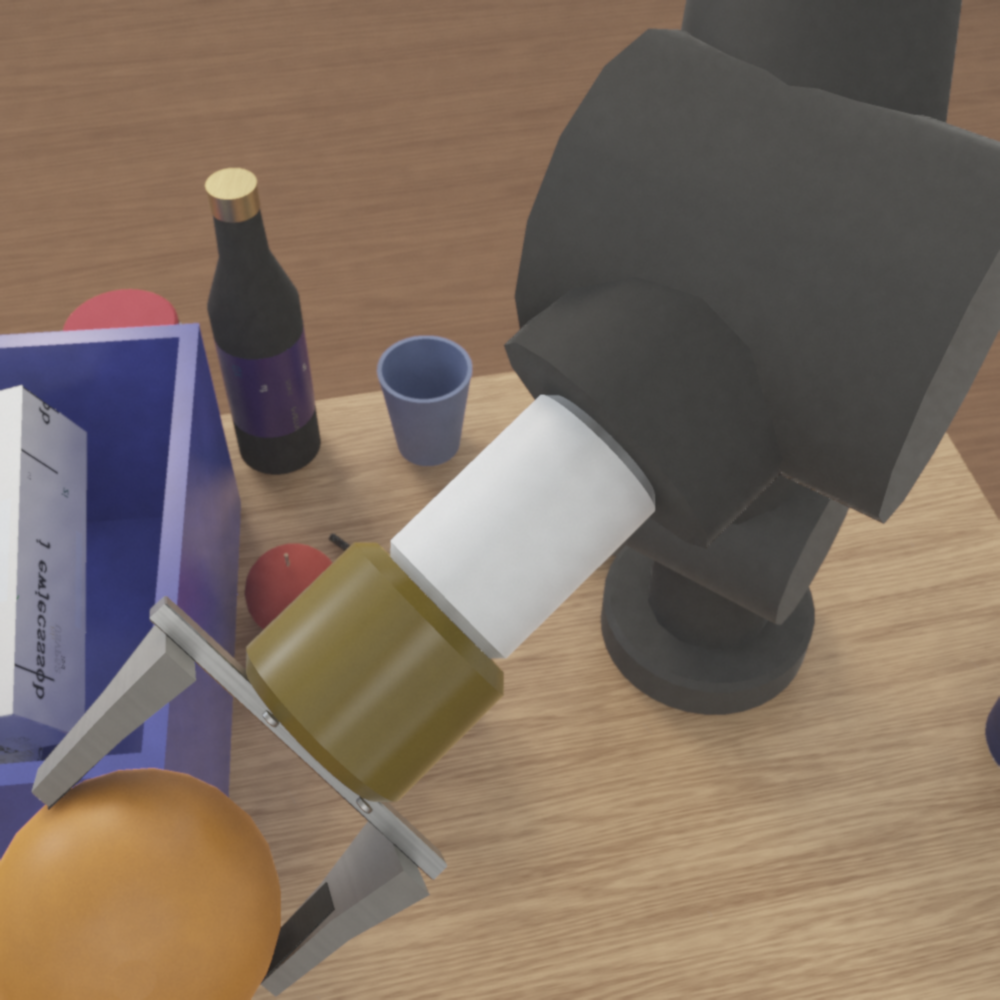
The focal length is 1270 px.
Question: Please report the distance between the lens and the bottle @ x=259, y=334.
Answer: approximately 80.9 cm

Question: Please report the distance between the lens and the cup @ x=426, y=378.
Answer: approximately 91.9 cm

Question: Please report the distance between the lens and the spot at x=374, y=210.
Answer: approximately 245.9 cm

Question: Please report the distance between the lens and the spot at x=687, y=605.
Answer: approximately 75.4 cm

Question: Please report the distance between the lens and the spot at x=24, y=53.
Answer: approximately 280.3 cm

